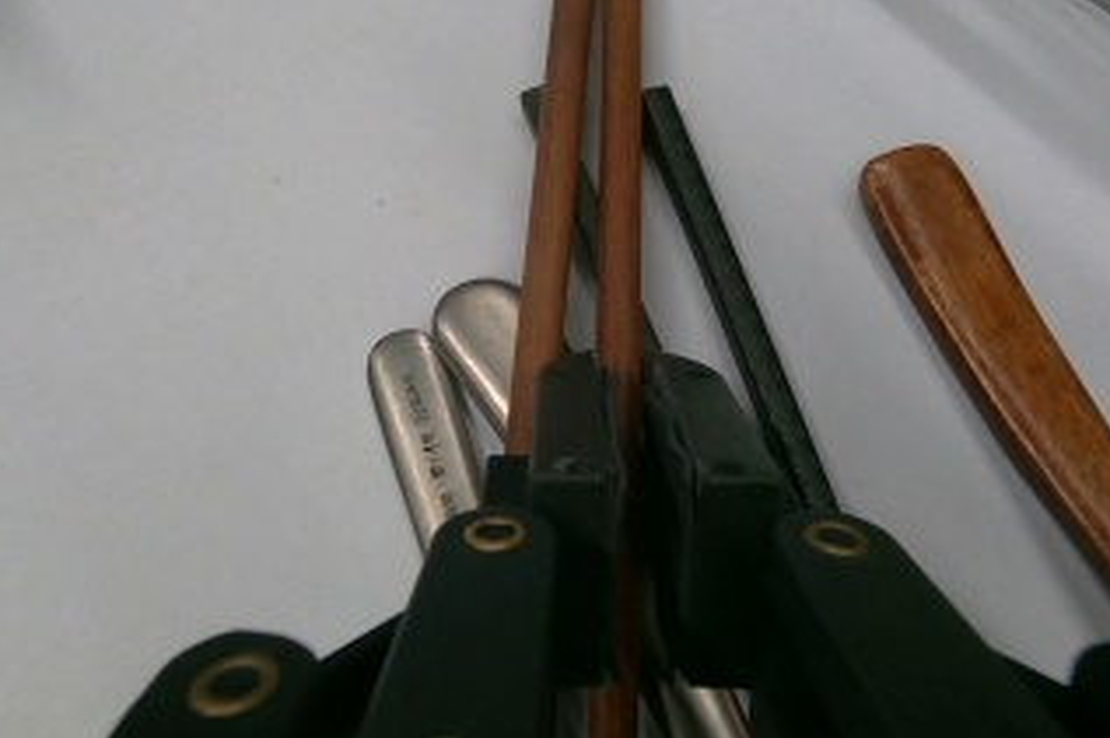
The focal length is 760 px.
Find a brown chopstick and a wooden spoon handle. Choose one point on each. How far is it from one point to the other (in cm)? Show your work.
Brown chopstick: pixel (618, 148), depth ≈ 11.7 cm
Wooden spoon handle: pixel (1010, 358), depth ≈ 11.3 cm
Offset in the image plane ≈ 6.7 cm
Depth offset = 11.7 − 11.3 = 0.4 cm
Distance = √(offset in the image plane² + depth offset²) = √(6.7² + 0.4²) = 6.7 cm
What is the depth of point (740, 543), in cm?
7.0
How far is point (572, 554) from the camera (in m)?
0.071
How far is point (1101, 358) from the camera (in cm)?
11.8
